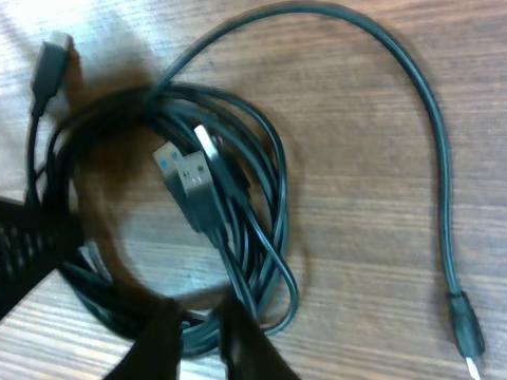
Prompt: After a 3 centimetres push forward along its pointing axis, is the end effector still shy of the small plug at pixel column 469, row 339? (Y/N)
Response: N

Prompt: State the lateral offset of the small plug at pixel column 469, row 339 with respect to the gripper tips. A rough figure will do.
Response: Right 9 centimetres

